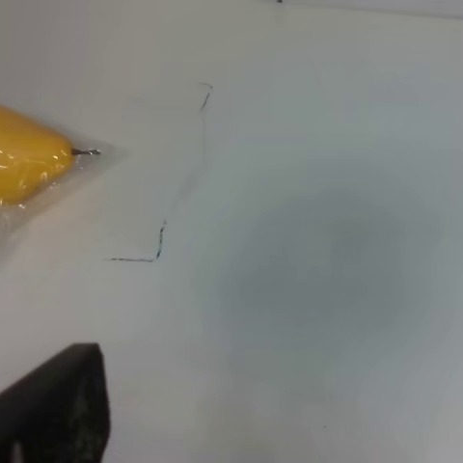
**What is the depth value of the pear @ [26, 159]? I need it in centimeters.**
47.0 centimeters

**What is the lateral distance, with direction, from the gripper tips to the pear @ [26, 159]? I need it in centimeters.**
left by 21.5 centimeters

